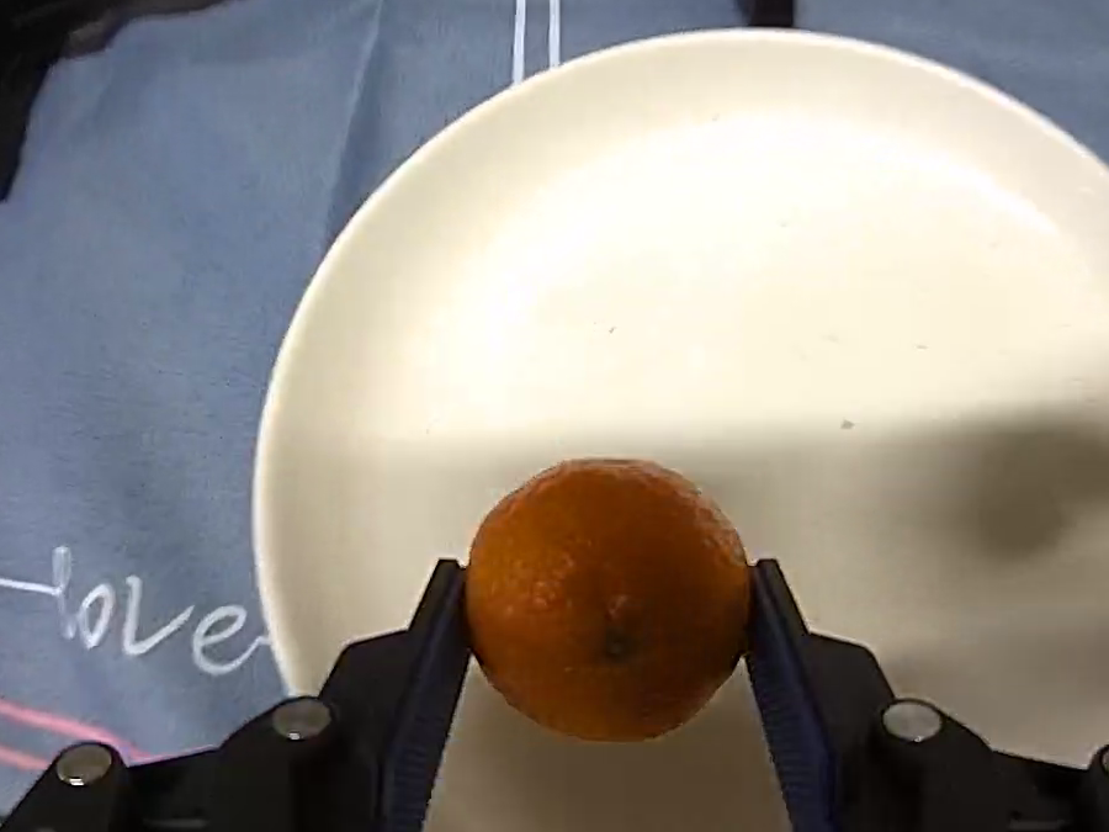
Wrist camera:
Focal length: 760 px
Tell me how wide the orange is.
~4.1 cm
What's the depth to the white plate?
~20.5 cm
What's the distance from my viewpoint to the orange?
~9.8 cm
